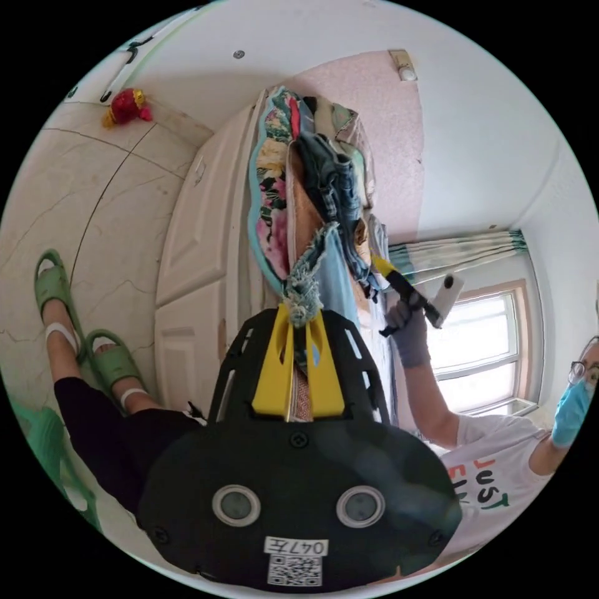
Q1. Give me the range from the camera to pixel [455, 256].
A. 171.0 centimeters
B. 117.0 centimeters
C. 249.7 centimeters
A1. C. 249.7 centimeters

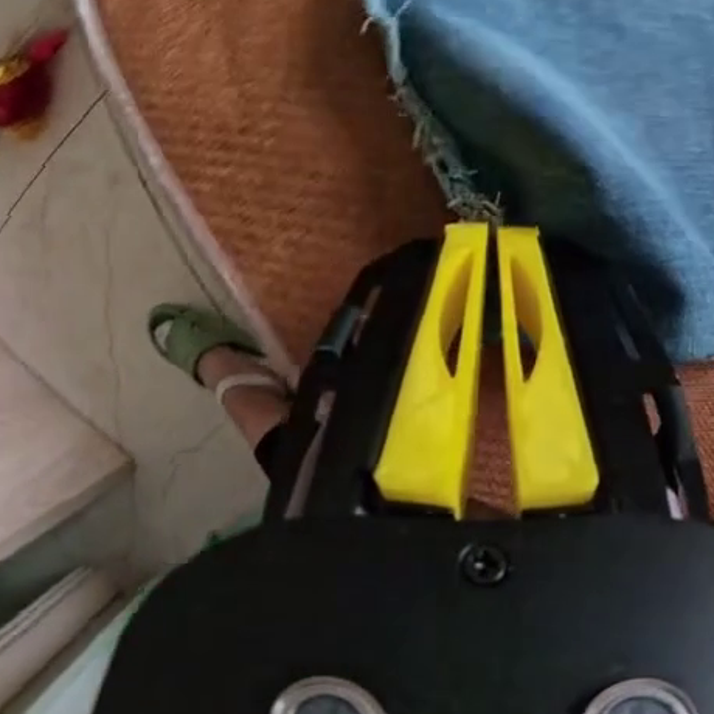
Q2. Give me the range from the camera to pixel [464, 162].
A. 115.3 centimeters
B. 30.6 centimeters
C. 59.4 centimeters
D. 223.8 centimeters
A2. B. 30.6 centimeters

